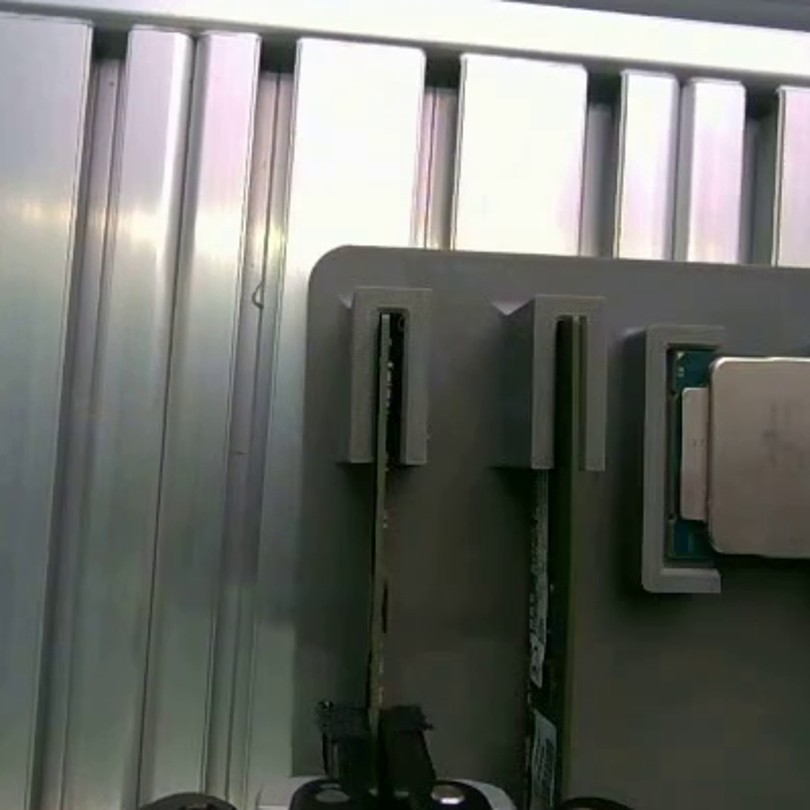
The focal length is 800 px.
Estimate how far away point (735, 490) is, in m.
0.170
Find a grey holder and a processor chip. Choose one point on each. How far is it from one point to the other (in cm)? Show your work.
Grey holder: at (467, 628), depth ~ 17.9 cm
Processor chip: at (792, 455), depth ~ 17.1 cm
Offset in the image plane ~ 7.9 cm
Depth offset = 17.9 - 17.1 = 0.8 cm
Total distance = sqrt(offset in the image plane**2 + depth offset**2) = sqrt(7.9**2 + 0.8**2) = 7.9 cm
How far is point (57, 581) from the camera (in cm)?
18.4
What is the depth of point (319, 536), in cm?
18.0
